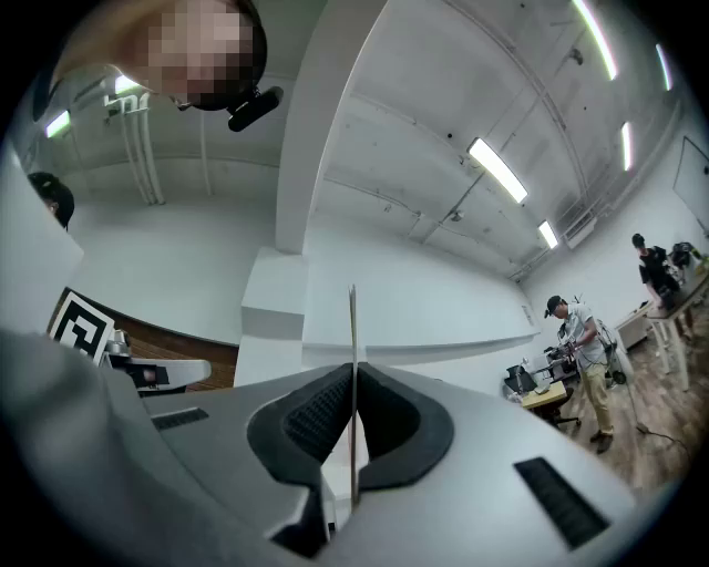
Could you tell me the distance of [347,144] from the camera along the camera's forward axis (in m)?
1.584

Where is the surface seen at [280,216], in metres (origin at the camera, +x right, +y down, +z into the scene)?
(-0.509, -0.439, 1.017)

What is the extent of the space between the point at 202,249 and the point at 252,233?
51.0 cm

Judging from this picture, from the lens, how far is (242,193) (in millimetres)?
1664

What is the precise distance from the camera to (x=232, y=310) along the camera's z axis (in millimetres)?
1050

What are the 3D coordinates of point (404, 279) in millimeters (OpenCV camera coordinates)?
(556, -28, 1894)

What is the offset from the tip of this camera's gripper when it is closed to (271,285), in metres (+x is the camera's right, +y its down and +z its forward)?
(-0.576, -0.032, 0.965)

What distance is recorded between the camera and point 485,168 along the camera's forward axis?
1.332m

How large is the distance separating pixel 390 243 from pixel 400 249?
16.3cm

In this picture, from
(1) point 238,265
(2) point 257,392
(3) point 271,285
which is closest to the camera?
(2) point 257,392

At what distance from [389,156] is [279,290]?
1.911 meters

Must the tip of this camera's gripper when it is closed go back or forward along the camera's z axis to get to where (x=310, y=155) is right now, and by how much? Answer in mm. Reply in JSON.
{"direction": "forward", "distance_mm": 622}

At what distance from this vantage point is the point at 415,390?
71mm

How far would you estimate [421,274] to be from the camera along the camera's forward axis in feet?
6.837

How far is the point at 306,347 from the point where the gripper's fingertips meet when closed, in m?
1.300

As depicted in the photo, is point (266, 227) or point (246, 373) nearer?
point (246, 373)

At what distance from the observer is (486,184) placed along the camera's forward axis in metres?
1.829

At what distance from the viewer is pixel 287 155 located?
2.339 ft

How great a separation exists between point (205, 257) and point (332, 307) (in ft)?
4.058

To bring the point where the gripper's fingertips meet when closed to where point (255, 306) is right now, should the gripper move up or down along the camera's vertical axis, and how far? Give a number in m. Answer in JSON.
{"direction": "down", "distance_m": 0.098}

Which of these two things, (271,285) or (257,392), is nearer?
(257,392)

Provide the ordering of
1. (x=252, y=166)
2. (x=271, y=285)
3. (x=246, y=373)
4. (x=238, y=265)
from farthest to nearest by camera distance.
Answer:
(x=252, y=166)
(x=238, y=265)
(x=271, y=285)
(x=246, y=373)

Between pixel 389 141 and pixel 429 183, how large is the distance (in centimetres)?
77.6

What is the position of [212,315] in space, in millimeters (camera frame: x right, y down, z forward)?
(-1051, 240, 976)

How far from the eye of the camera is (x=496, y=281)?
10.169ft

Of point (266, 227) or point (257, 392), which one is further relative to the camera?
point (266, 227)

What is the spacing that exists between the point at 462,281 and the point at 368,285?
1764 mm
